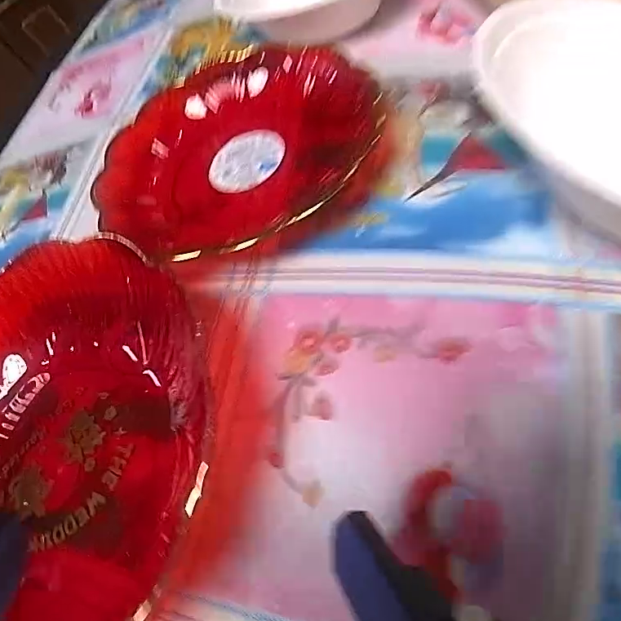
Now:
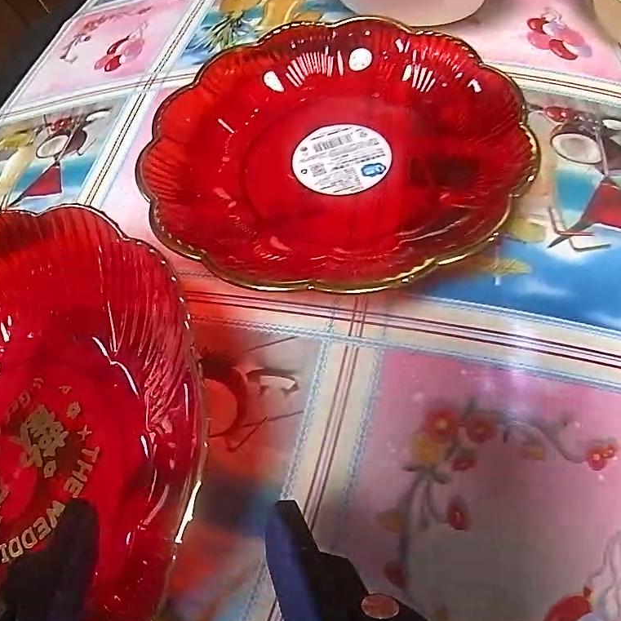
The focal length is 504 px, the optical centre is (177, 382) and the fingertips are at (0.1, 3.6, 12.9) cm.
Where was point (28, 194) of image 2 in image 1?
[22, 221]
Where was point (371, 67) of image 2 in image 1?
[268, 85]
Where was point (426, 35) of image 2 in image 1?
[308, 51]
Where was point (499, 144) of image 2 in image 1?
[358, 125]
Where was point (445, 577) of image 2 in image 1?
[317, 457]
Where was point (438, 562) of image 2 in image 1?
[310, 446]
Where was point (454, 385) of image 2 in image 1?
[319, 312]
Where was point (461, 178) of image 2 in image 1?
[334, 157]
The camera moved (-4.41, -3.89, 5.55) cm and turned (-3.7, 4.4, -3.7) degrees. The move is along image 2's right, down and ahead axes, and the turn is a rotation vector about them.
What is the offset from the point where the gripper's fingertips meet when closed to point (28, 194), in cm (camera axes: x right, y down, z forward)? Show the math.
Same point in image 1: (22, 221)
Lens distortion: significant, but it mostly cancels in the depth
Without the rotation = (22, 221) rotated by (3.7, -4.4, 3.7) degrees = (-13, 168)
Disparity in x = -13 - 28 = -41 px
Pixels from centre = -13 - 177 = -190 px
Depth = (focal length * move right - pixels from centre * move ahead) / disparity = (504 * (-4.41) - (-190) * 5.55) / (-41) = (-2222.64 - (-1054.5)) / (-41) = -1168.14 / (-41) = 28.5 cm
Right of the camera ≈ -9.2 cm
Down from the camera ≈ -11.6 cm
Offset = (right, down, depth) - fingertips = (-9.2, -11.6, 28.5) - (0.1, 3.6, 12.9) = (-9.3, -15.2, 15.6) cm
Is that point where the fingertips would close? no
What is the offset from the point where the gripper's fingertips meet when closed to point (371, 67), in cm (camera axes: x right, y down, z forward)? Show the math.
Same point in image 1: (268, 85)
Lens distortion: too large to triangulate
Depth by eye ≈ 18.5 cm
Right of the camera ≈ 8.9 cm
Down from the camera ≈ -14.5 cm
Offset = (right, down, depth) - fingertips = (8.9, -14.5, 18.5) - (0.1, 3.6, 12.9) = (8.8, -18.1, 5.6) cm
Is that point where the fingertips would close? no
